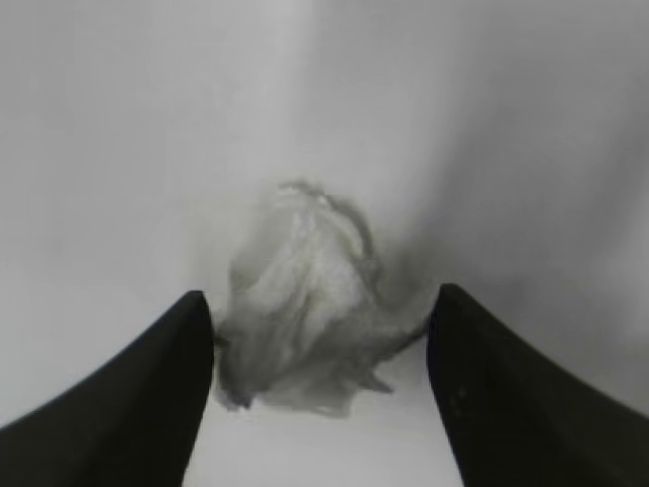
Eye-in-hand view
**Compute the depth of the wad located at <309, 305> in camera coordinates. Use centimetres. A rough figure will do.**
12 centimetres.

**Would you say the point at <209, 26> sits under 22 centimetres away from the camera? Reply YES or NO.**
YES.

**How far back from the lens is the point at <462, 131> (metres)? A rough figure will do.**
0.12 metres.

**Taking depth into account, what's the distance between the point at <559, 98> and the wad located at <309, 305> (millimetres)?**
73 millimetres.

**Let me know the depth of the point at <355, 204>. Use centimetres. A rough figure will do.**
13 centimetres.

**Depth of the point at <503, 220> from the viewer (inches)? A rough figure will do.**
5 inches.

